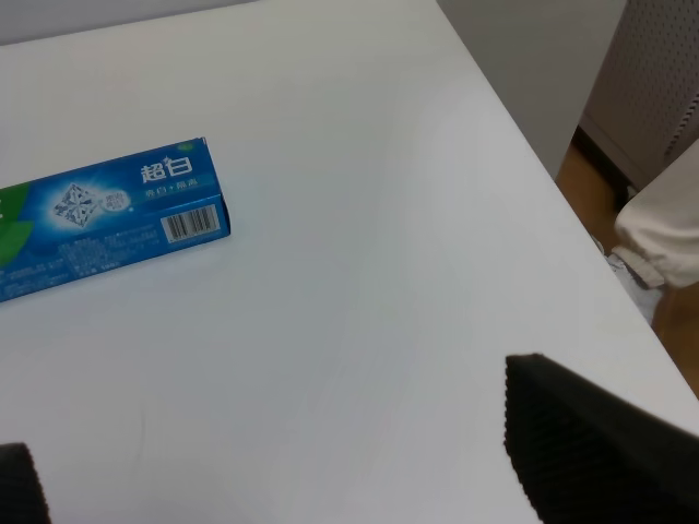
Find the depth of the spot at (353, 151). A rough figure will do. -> Roughly 45 cm from the viewpoint.
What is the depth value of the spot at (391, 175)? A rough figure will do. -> About 44 cm.
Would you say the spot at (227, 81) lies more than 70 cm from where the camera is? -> no
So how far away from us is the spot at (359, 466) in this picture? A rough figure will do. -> That's 31 cm.
